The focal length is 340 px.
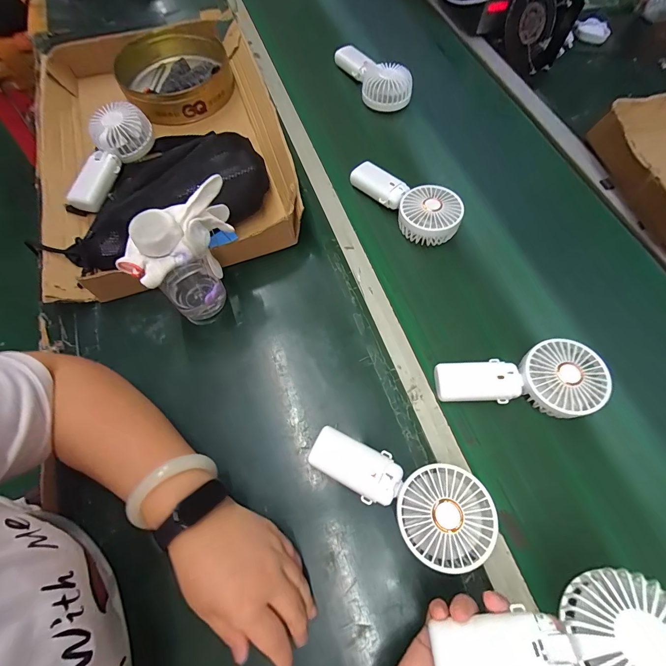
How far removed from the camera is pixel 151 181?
0.454 m

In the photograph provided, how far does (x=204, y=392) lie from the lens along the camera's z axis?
0.411 m

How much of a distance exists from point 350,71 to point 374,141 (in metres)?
0.154

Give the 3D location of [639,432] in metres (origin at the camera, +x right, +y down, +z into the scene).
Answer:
(0.382, 0.124, 0.428)

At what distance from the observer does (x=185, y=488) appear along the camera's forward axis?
293 millimetres

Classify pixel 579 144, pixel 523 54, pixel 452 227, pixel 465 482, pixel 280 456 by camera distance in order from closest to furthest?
pixel 465 482 → pixel 280 456 → pixel 452 227 → pixel 579 144 → pixel 523 54

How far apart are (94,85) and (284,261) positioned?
1.577 ft

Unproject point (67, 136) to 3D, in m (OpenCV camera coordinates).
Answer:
(-0.529, -0.391, 0.684)

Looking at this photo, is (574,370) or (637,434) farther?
(637,434)

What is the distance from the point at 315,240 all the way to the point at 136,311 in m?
0.258

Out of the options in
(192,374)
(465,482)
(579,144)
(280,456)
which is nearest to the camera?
(465,482)

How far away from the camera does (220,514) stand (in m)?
0.292

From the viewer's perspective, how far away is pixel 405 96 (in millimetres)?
609

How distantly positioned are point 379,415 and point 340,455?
0.226 ft

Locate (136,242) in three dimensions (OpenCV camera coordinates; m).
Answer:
(-0.182, -0.084, 0.319)

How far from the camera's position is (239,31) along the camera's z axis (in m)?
0.637

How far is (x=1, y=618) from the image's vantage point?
0.621ft

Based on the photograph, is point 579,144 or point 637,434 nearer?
point 637,434

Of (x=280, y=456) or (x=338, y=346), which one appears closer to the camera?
(x=280, y=456)

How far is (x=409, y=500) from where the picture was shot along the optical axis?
328mm

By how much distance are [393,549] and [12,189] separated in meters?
1.720

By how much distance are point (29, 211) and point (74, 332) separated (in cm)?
122.5

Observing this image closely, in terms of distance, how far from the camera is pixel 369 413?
15.69 inches
